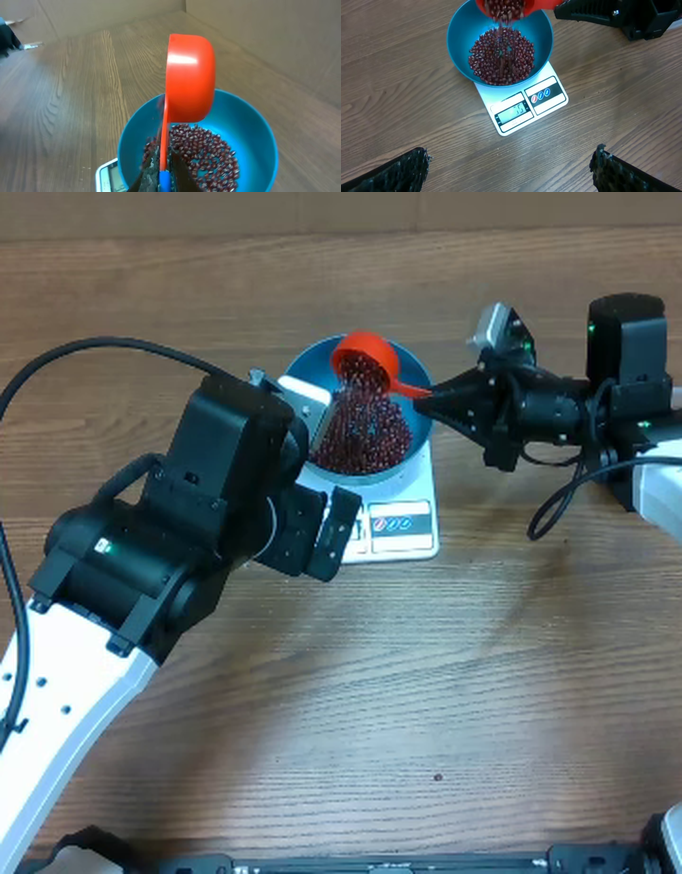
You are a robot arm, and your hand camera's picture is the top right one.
### Could you work out how far sideways the hand needs to shift to line up with the bowl at column 459, row 32?
left 91 mm

### With 100 mm more along my pointing direction, would I still be short of the bowl at column 459, row 32?
yes

